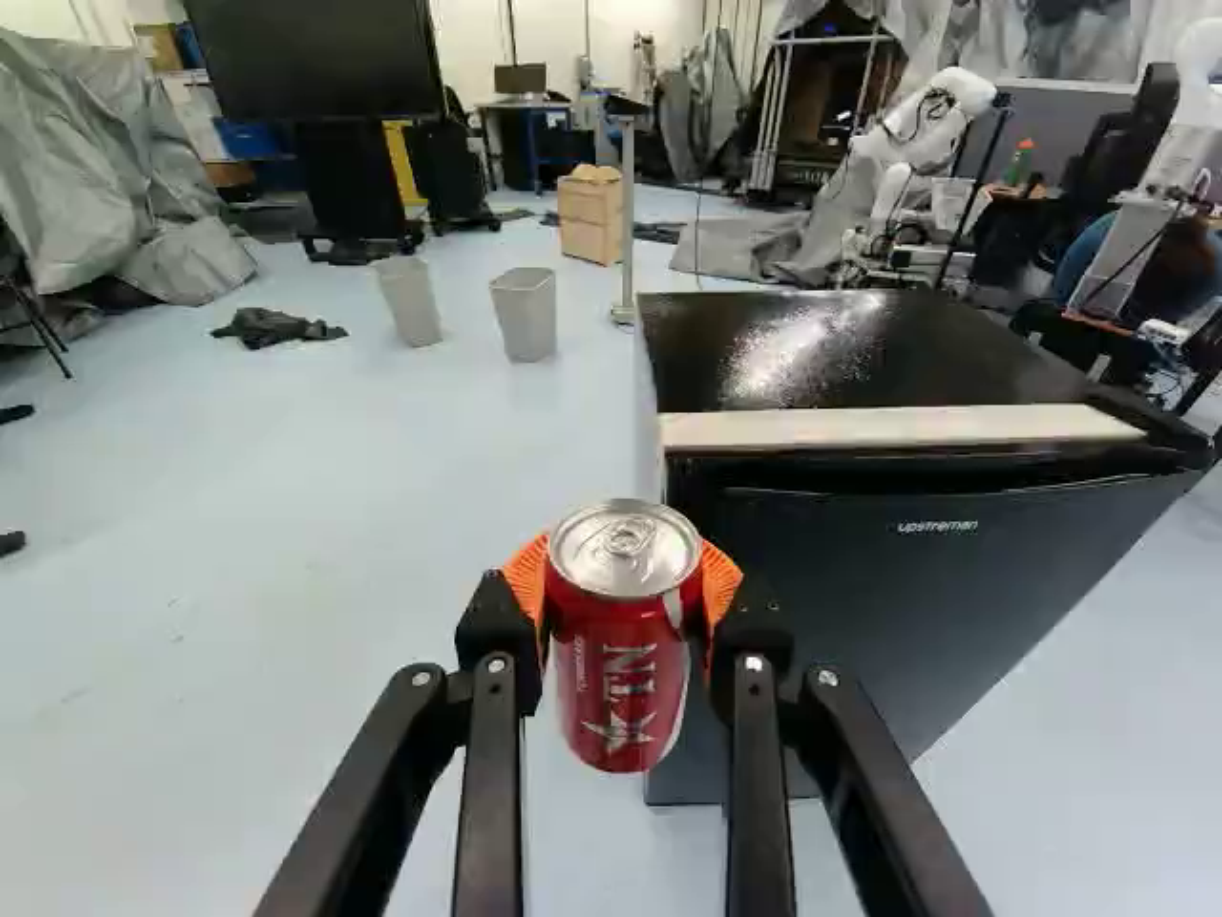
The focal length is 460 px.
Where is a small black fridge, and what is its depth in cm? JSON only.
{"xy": [919, 482], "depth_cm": 39.1}
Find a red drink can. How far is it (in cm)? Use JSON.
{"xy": [604, 673], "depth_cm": 16.9}
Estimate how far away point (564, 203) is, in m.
3.531
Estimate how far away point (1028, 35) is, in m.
2.942
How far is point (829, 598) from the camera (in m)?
0.460
